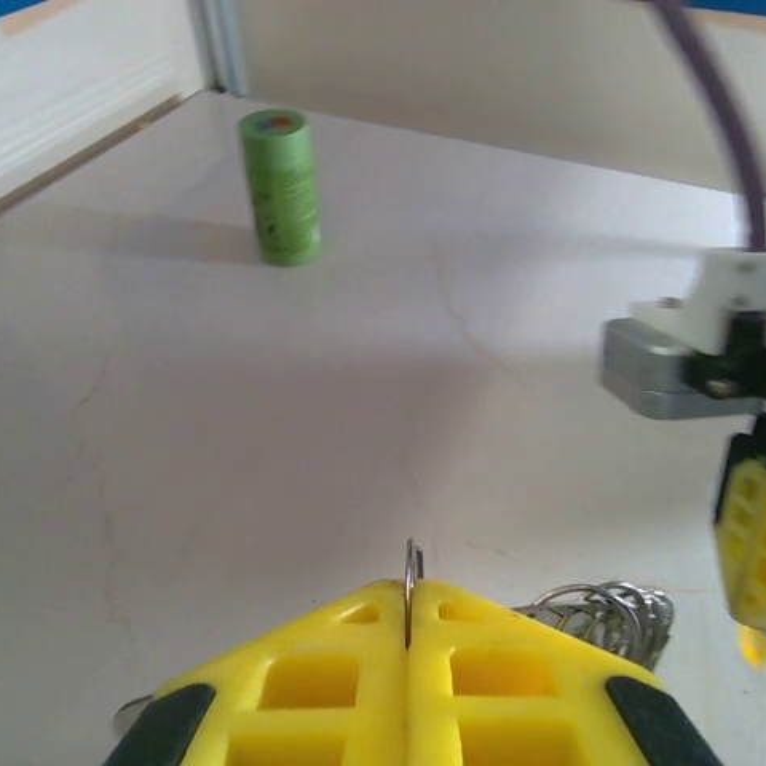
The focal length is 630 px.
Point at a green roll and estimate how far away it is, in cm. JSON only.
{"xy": [273, 134], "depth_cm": 42.7}
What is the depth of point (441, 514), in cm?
34.4
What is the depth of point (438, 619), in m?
0.078
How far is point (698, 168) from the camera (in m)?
0.660
